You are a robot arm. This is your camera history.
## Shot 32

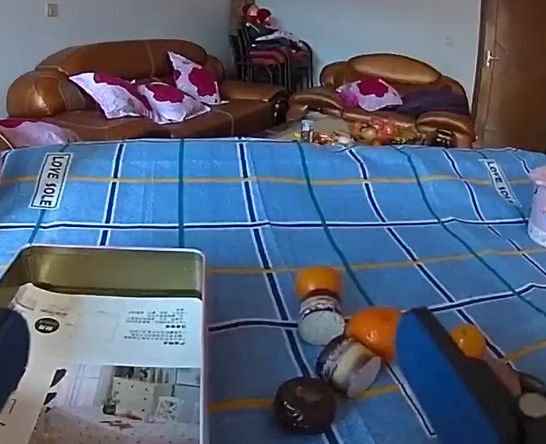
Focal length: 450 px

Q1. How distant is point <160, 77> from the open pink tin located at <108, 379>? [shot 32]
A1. 3.03 m

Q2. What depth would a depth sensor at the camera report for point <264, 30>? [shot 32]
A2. 3.95 m

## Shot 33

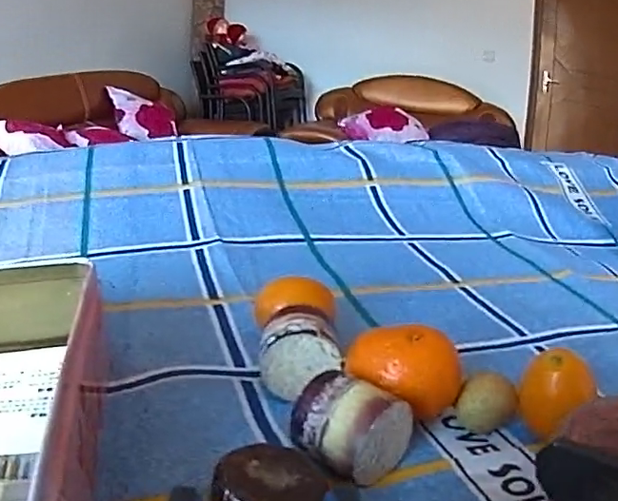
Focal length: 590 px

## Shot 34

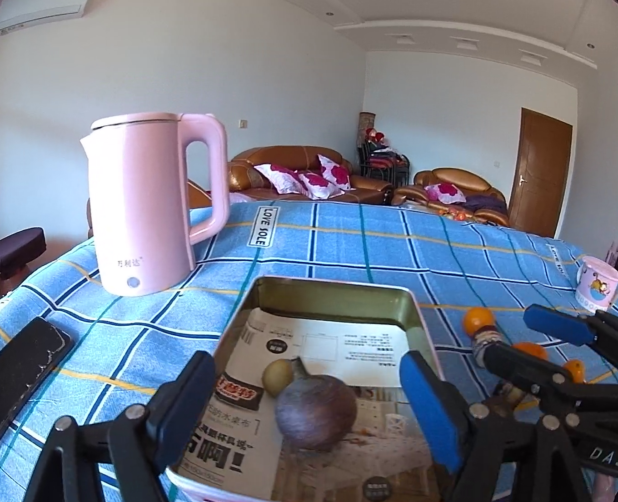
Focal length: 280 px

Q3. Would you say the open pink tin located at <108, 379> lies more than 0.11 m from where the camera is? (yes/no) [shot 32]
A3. yes

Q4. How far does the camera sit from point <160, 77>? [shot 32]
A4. 2.98 m

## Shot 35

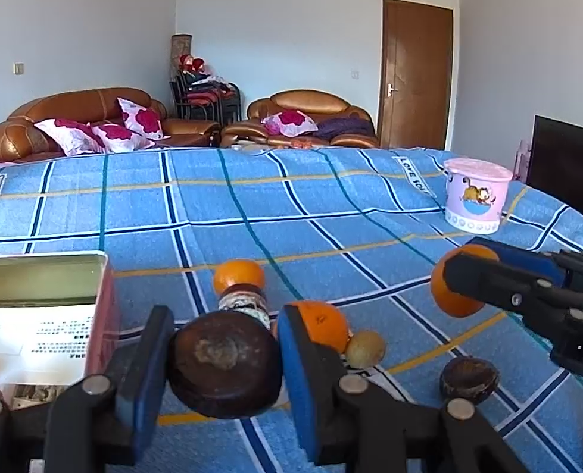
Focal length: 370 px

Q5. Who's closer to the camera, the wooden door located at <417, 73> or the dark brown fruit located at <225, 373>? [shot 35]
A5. the dark brown fruit

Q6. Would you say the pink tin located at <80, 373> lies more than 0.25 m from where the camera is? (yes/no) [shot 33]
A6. no

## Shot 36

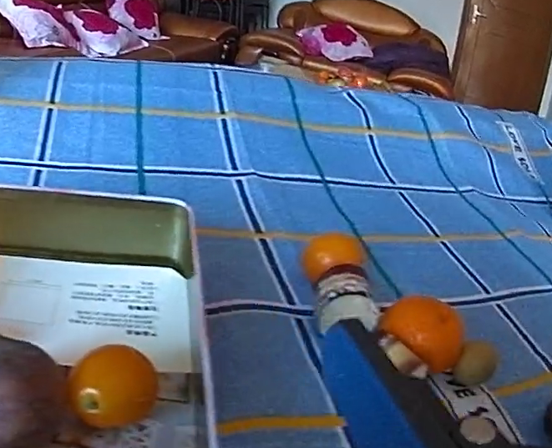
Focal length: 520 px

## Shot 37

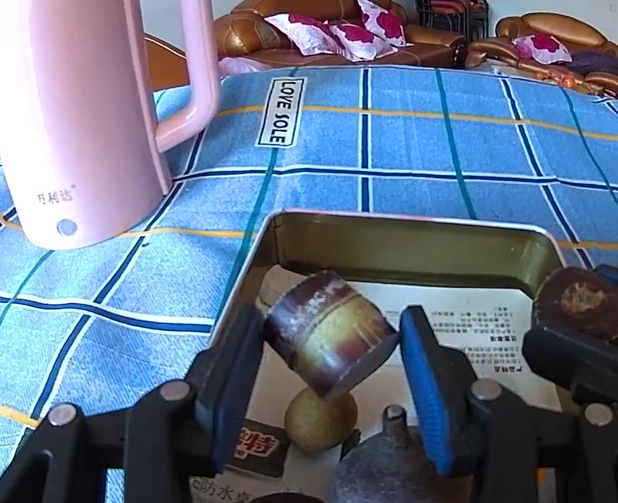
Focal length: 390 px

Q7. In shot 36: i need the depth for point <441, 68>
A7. 3.53 m

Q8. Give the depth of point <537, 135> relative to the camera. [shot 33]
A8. 4.08 m

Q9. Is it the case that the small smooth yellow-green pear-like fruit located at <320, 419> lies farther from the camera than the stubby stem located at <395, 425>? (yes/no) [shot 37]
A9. yes

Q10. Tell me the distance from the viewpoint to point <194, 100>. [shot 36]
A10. 0.46 m

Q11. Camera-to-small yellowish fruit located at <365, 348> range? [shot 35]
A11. 0.21 m

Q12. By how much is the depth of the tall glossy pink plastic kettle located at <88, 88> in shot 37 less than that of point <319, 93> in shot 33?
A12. 4.15 m

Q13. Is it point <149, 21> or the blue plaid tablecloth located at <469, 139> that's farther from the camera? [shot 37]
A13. point <149, 21>

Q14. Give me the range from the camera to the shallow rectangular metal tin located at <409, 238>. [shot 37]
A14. 0.20 m

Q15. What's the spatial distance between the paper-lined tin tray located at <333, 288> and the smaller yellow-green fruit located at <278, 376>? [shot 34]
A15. 0.10 m

